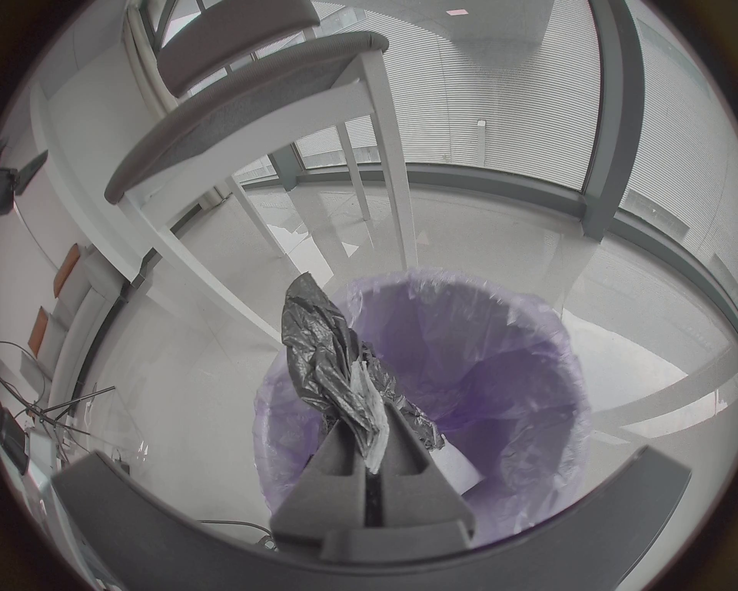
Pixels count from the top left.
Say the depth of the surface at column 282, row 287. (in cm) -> 60.9cm
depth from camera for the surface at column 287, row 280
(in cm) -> 62.7cm
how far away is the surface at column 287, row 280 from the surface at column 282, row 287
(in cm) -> 3.2cm
